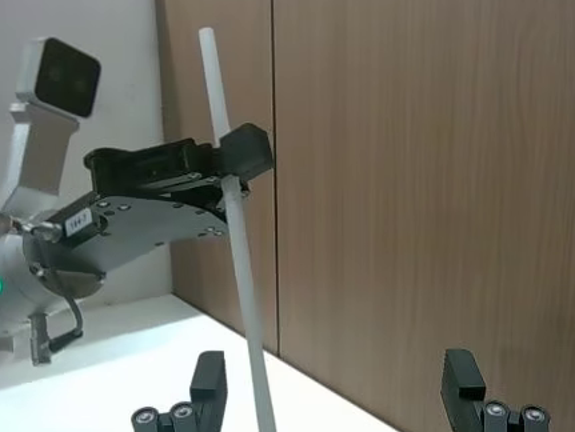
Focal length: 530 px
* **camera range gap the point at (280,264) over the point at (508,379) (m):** 0.268
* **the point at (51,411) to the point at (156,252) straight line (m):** 0.419
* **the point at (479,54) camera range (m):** 0.417
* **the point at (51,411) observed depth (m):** 0.598
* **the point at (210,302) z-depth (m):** 0.876
